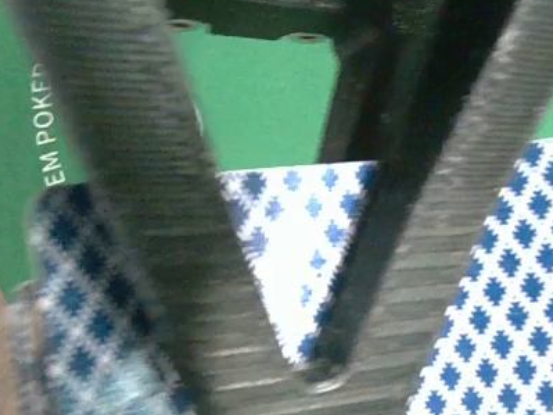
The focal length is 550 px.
Operator: closest to cam between the point at (186, 45) and the point at (313, 328)?
1: the point at (313, 328)
2: the point at (186, 45)
Robot: 1
Operator: 47 cm: is the point at (38, 97) farther than that from the camera?
1: No
2: Yes
Robot: 1
Operator: Estimate the distance between the camera and the point at (456, 353).
1: 5.7 cm
2: 3.6 cm
3: 2.2 cm
Robot: 1
Operator: In three-dimensional space, how far apart are the point at (186, 45) and the point at (38, 97)?
1: 4.7 cm
2: 8.7 cm
Robot: 2
Operator: So how far away from us is the point at (431, 67) in this picture?
1: 5.8 cm
2: 12.3 cm
3: 2.7 cm
Robot: 1
Operator: Identify the one closer to the camera: the point at (462, 337) or the point at (21, 52).
1: the point at (21, 52)
2: the point at (462, 337)
Robot: 2
